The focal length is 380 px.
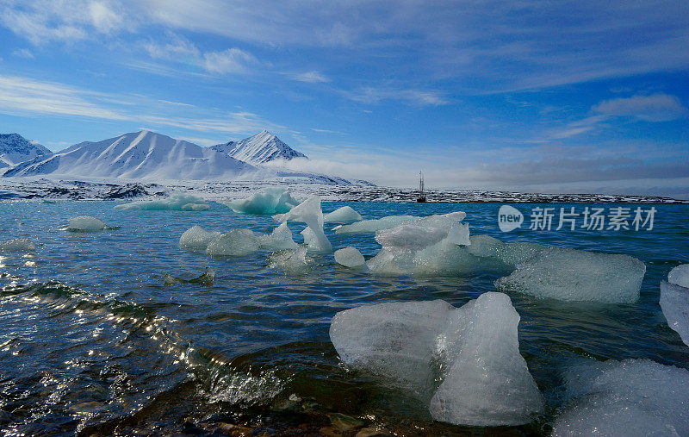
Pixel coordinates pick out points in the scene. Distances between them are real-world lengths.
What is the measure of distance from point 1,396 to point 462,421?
306 centimetres

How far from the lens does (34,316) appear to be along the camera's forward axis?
4.19 meters

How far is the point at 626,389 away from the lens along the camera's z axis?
255 cm

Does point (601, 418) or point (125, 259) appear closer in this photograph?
point (601, 418)

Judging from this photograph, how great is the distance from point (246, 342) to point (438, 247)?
4687 mm

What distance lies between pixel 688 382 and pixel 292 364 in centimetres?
276

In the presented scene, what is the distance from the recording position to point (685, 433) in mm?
2160

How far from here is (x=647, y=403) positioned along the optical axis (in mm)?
2373

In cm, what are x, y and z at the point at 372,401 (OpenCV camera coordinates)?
(19, 123, 258)

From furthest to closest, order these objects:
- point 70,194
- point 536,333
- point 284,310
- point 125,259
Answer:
1. point 70,194
2. point 125,259
3. point 284,310
4. point 536,333

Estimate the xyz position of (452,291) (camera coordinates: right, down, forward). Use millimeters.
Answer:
(1523, 1032, 5383)

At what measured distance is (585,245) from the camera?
1070cm

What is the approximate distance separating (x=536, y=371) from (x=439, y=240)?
3373 millimetres

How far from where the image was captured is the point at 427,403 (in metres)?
2.54

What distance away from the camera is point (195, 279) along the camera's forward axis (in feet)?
19.2

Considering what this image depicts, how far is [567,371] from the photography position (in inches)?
117

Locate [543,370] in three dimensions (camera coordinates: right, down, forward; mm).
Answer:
(1559, 1190, 3000)

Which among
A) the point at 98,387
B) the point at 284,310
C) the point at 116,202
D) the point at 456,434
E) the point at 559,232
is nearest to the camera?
the point at 456,434

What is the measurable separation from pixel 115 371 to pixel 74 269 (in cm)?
467

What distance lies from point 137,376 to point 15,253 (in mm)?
7616

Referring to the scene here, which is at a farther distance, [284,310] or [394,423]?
[284,310]

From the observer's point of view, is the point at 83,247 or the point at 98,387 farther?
the point at 83,247

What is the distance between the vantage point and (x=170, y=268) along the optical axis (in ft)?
22.2
